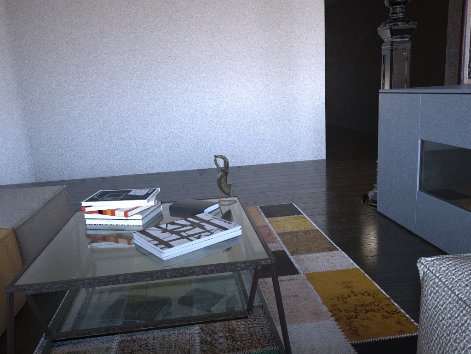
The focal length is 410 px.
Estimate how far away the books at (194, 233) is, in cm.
141.5
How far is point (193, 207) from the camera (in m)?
1.742
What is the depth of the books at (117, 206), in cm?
169.1
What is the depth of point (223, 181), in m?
1.762
